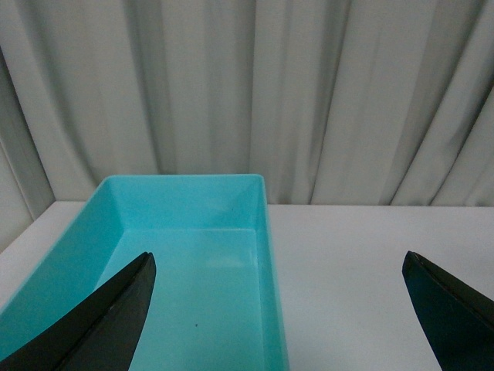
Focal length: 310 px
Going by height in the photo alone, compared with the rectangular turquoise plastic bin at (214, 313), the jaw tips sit higher.
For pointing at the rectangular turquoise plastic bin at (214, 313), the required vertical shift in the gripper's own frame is down.
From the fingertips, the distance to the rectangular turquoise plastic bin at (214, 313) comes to 12.4 inches.
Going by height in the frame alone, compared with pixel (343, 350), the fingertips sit higher.
